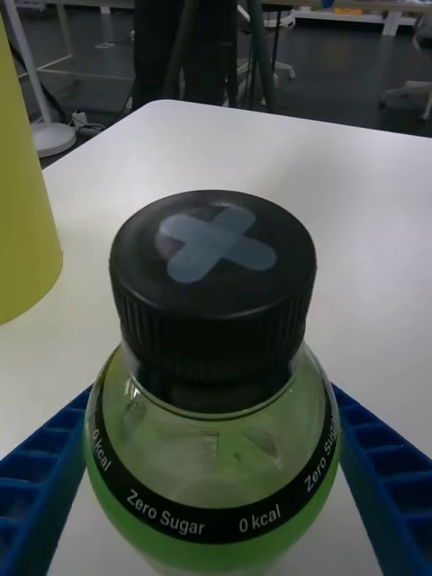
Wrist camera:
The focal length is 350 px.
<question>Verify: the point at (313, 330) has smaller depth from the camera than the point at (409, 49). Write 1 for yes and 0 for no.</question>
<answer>1</answer>
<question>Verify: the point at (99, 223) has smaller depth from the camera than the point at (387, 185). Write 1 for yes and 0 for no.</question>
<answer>1</answer>
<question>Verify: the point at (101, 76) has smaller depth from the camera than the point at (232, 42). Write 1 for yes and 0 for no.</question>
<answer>0</answer>
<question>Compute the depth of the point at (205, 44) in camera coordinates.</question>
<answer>That's 132cm.</answer>
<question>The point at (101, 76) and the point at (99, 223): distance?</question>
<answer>335cm or so.</answer>
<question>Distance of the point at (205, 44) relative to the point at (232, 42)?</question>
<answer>About 10cm, straight-line.</answer>
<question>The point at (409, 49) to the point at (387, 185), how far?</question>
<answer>Just about 479cm.</answer>
